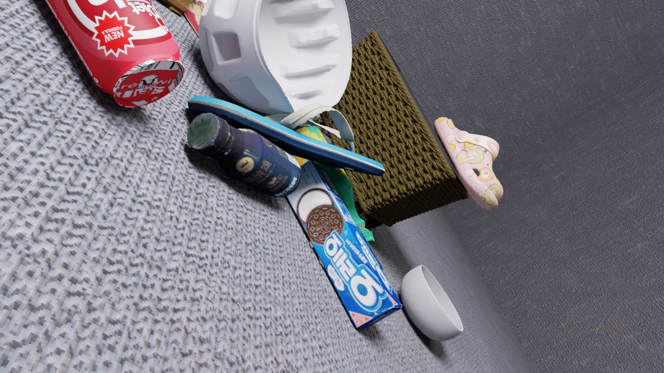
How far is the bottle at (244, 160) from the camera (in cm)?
52.5
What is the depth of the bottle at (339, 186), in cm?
72.9
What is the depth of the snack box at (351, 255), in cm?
62.9
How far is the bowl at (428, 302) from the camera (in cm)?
83.2
